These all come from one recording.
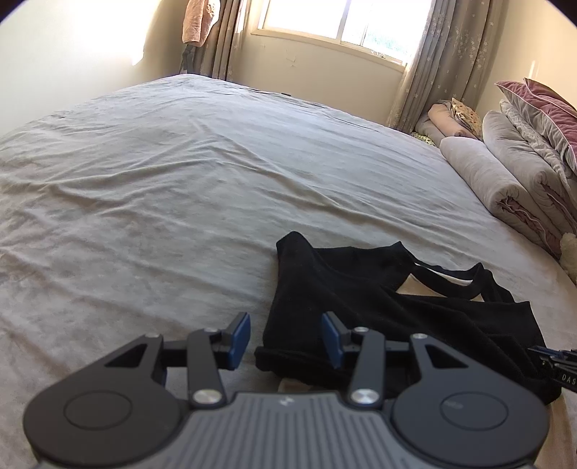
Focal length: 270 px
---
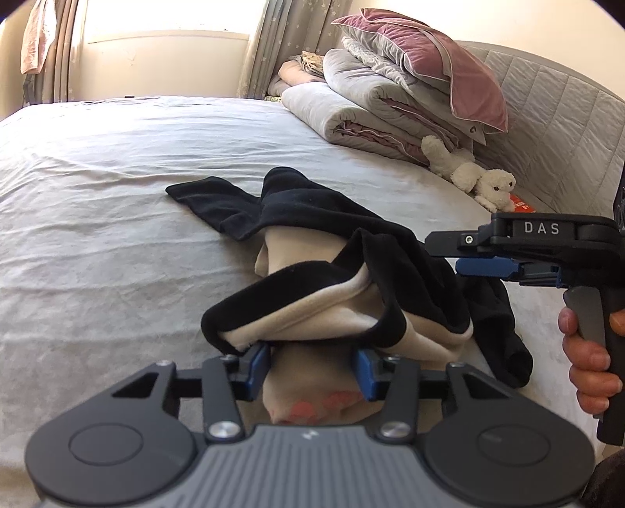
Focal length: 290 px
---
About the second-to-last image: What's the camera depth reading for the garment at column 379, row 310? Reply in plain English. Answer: The garment at column 379, row 310 sits about 21.3cm away.
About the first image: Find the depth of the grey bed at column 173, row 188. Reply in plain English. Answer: Somewhere near 31.5cm.
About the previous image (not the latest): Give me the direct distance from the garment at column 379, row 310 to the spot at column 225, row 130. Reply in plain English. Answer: roughly 50.7cm
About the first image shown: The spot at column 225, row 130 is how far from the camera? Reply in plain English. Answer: Around 54.3cm.
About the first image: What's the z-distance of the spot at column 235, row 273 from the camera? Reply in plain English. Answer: Around 23.6cm.
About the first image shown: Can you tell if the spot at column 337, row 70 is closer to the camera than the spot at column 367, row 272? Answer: no
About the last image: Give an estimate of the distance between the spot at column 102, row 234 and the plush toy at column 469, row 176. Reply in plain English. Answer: About 85.0cm.
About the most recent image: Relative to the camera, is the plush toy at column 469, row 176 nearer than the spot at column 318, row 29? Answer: yes
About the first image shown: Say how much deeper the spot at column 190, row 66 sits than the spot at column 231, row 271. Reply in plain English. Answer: Depth difference is 158.2cm.
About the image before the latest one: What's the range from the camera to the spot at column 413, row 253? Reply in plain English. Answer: Around 33.4cm.
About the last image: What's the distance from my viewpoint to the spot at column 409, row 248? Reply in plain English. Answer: I'd say 19.5cm.
